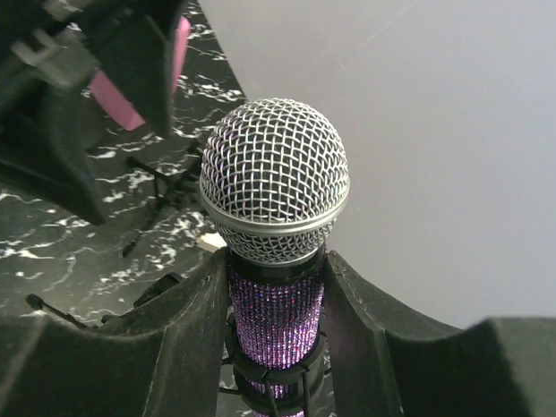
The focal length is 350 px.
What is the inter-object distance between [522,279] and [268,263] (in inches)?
22.32

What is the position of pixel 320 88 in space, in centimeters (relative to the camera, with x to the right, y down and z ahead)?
(8.1, -22.7, 66.2)

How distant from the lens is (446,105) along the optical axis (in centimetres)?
52.9

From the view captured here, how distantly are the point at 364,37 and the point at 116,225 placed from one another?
19.62 inches

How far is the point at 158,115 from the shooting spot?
265mm

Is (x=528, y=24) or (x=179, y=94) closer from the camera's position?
(x=528, y=24)

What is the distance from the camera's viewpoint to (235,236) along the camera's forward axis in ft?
0.35

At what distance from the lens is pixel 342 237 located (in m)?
0.73

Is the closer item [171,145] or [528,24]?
[528,24]

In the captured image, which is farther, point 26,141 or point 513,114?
point 513,114

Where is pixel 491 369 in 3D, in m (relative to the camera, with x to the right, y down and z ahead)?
(0.019, 0.014, 0.031)

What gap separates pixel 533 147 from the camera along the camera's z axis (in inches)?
18.62

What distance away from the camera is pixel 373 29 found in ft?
1.86

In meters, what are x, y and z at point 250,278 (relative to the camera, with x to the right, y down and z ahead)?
(-0.008, 0.021, 0.107)

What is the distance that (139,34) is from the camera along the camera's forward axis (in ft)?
0.73

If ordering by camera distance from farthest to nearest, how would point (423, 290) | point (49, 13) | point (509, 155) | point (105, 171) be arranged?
point (423, 290)
point (105, 171)
point (509, 155)
point (49, 13)

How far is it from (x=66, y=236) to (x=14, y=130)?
0.37 meters

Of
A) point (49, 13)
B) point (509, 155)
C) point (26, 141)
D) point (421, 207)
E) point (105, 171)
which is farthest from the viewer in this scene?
point (421, 207)

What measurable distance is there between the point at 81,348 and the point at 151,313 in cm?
5.6

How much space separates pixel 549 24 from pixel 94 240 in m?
0.66

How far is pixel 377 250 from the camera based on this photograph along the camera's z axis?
2.254 feet

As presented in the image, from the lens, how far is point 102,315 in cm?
47.7

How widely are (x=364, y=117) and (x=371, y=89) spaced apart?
4.8cm
